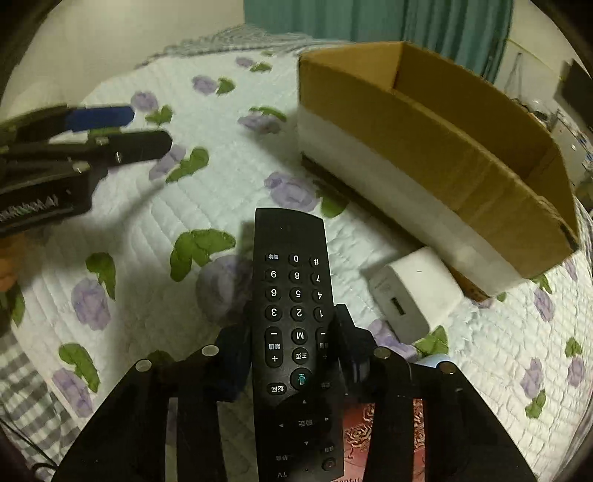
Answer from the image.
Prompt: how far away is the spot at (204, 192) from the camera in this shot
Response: Around 16.3 cm.

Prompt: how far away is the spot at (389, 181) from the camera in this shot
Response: Around 13.4 cm.

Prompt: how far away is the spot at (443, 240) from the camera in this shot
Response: Around 13.1 cm.

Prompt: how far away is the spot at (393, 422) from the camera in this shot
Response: Around 4.5 cm.

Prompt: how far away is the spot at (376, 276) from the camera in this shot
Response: Around 13.4 cm.

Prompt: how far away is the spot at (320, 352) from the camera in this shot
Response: Around 9.9 cm.

